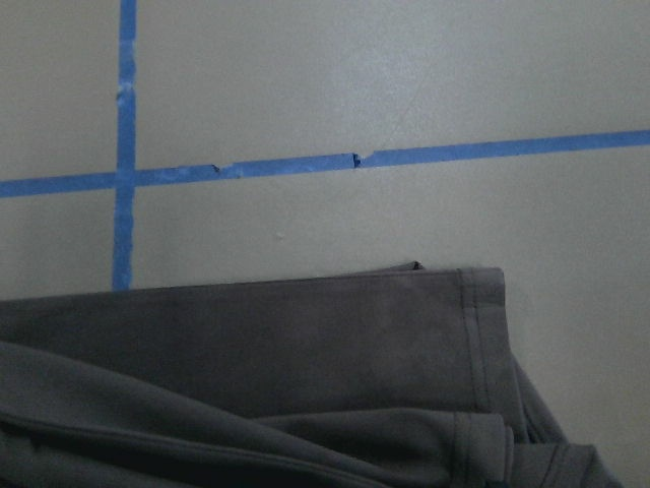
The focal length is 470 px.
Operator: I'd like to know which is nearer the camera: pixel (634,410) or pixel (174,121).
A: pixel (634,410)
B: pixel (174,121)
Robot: A
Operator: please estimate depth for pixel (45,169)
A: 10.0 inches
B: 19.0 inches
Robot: A
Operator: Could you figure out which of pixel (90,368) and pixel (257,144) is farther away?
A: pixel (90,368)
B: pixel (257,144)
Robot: B
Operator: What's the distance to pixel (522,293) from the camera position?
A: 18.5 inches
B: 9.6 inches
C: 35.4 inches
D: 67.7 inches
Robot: B
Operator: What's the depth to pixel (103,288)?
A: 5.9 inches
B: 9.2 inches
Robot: B
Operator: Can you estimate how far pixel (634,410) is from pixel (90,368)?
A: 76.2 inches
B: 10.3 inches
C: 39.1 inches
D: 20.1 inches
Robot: B
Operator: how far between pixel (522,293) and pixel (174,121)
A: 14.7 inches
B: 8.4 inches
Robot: B
